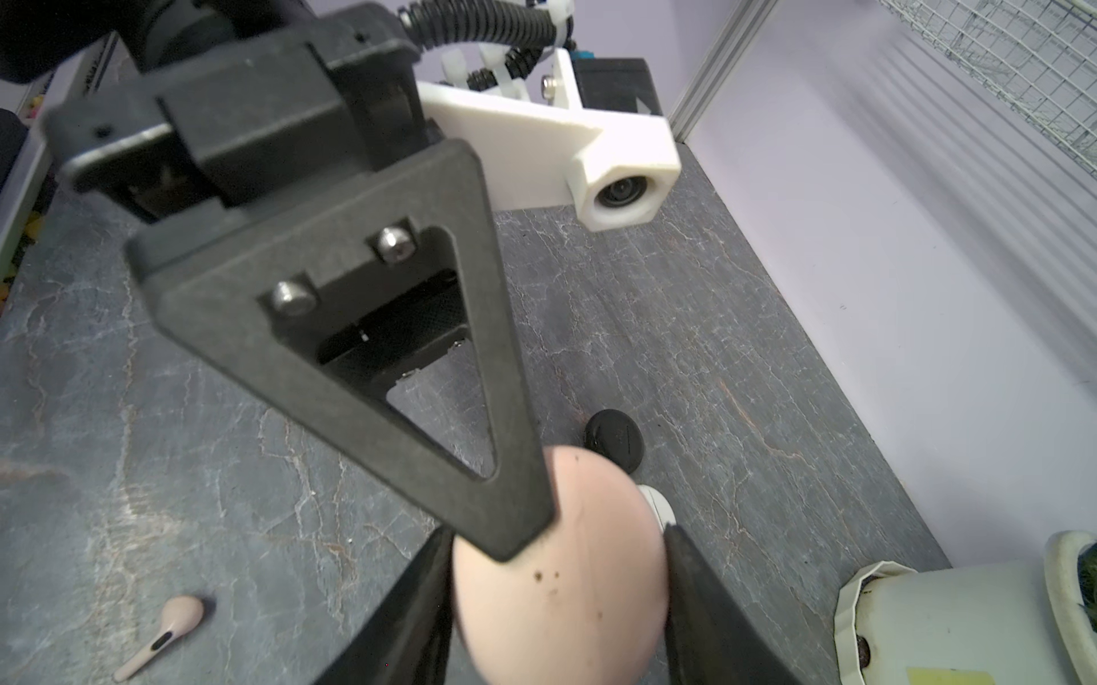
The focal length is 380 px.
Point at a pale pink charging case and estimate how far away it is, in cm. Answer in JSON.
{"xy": [564, 593], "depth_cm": 7.4}
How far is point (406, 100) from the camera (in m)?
0.080
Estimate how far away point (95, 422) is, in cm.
20.7
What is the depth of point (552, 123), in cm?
9.5
